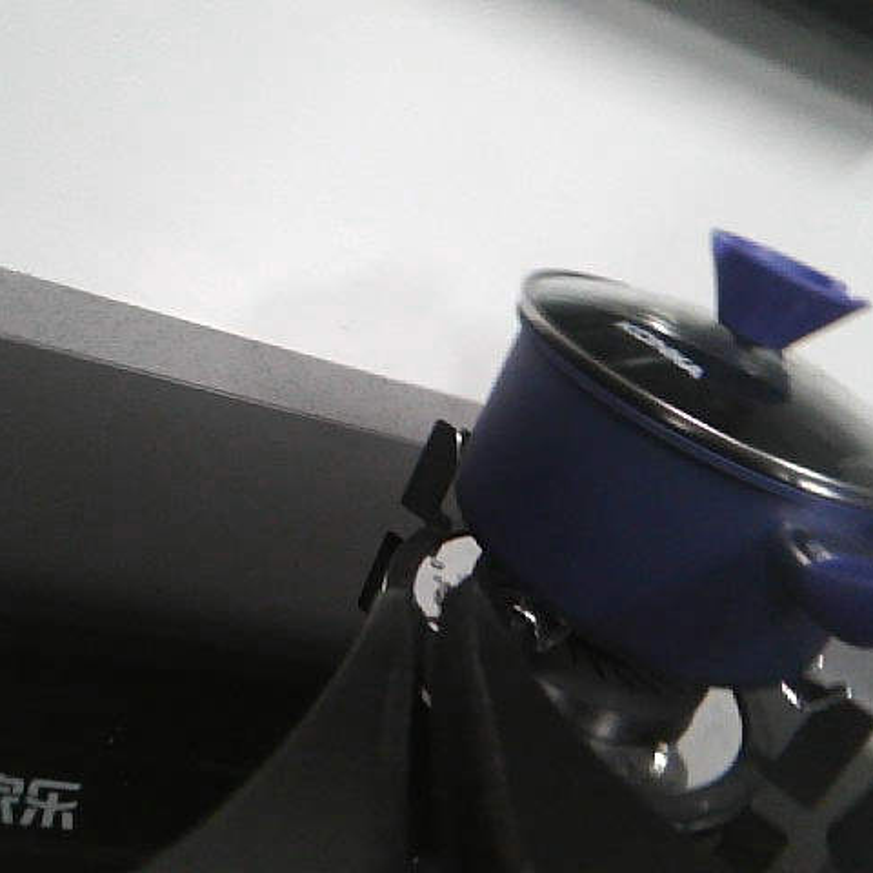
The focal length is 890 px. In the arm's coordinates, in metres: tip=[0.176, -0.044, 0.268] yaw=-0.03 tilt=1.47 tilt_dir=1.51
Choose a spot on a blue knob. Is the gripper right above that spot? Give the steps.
Blue knob: at (773, 299)
Spot straight below the gripper: below the image
Gap right in the image ~ 0.118 m
Gap up in the image ~ 0.196 m
Image right, in the arm's axes = (cos(yaw), sin(yaw)) = (cos(-0.03), sin(-0.03)) = (1.000, -0.030)
Image up, in the arm's axes = (-sin(yaw), cos(yaw)) = (0.030, 1.000)
Move = gap right * image right + gap up * image up = 0.118 * (1.000, -0.030) + 0.196 * (0.030, 1.000) = (0.124, 0.192) m
Target = tip + move = (0.176, -0.044) + (0.124, 0.192) = (0.300, 0.148) m
Distance to move = sqrt(0.124**2 + 0.192**2) = 0.229 m
Lined up (within 0.02 m)? 0.229 >= 0.02, so no
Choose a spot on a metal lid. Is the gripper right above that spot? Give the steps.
Metal lid: at (750, 401)
Spot straight below the gripper: below the image
Gap right in the image ~ 0.114 m
Gap up in the image ~ 0.168 m
Image right, in the arm's axes = (cos(yaw), sin(yaw)) = (cos(-0.03), sin(-0.03)) = (1.000, -0.030)
Image up, in the arm's axes = (-sin(yaw), cos(yaw)) = (0.030, 1.000)
Move = gap right * image right + gap up * image up = 0.114 * (1.000, -0.030) + 0.168 * (0.030, 1.000) = (0.119, 0.165) m
Target = tip + move = (0.176, -0.044) + (0.119, 0.165) = (0.295, 0.121) m
Distance to move = sqrt(0.119**2 + 0.165**2) = 0.203 m
Lined up (within 0.02 m)? 0.203 >= 0.02, so no
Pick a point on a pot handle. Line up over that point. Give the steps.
Pot handle: at (872, 604)
Spot straight below the gripper: below the image
Gap right in the image ~ 0.135 m
Gap up in the image ~ 0.099 m
Image right, in the arm's axes = (cos(yaw), sin(yaw)) = (cos(-0.03), sin(-0.03)) = (1.000, -0.030)
Image up, in the arm's axes = (-sin(yaw), cos(yaw)) = (0.030, 1.000)
Move = gap right * image right + gap up * image up = 0.135 * (1.000, -0.030) + 0.099 * (0.030, 1.000) = (0.138, 0.095) m
Target = tip + move = (0.176, -0.044) + (0.138, 0.095) = (0.314, 0.051) m
Distance to move = sqrt(0.138**2 + 0.095**2) = 0.168 m
Lined up already (within 0.02 m)? 0.168 >= 0.02, so no
